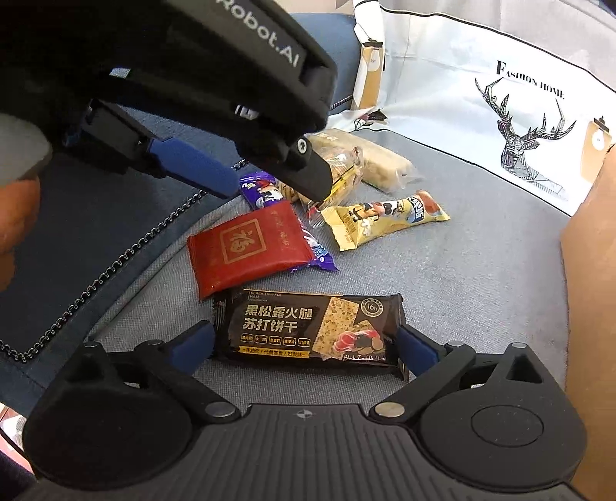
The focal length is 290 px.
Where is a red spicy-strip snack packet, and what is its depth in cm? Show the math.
Location: (257, 244)
Opposite edges: (193, 267), (301, 230)
Size in pixels = √((301 - 193)² + (267 - 230)²) = 114 px
Actual size ≈ 8.0 cm
Depth = focal length × actual size / size in pixels = 290 × 8.0 / 114 = 20.4 cm
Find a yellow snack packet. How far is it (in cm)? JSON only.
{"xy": [356, 225], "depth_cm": 20.3}
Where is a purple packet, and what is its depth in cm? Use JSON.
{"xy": [257, 187], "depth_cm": 23.9}
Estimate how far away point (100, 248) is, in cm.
15.2
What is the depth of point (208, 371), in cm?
15.7
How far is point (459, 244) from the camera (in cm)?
22.2
